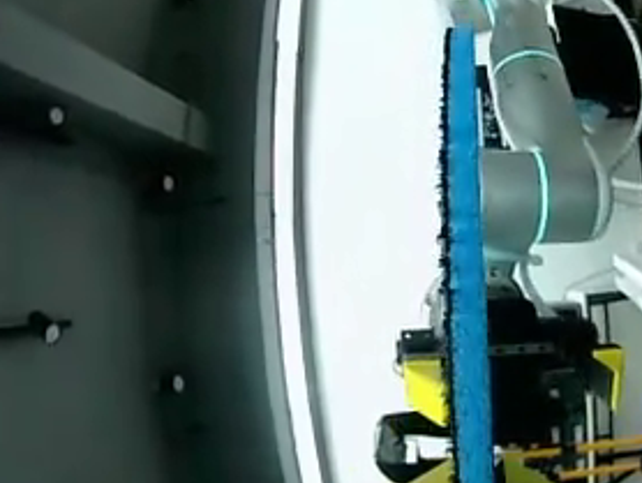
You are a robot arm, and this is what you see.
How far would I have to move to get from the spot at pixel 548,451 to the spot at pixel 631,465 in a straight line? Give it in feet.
about 2.0 feet

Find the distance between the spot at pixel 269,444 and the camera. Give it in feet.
about 10.1 feet

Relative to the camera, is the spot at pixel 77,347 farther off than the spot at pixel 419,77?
no

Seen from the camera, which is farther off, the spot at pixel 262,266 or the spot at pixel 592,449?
the spot at pixel 262,266

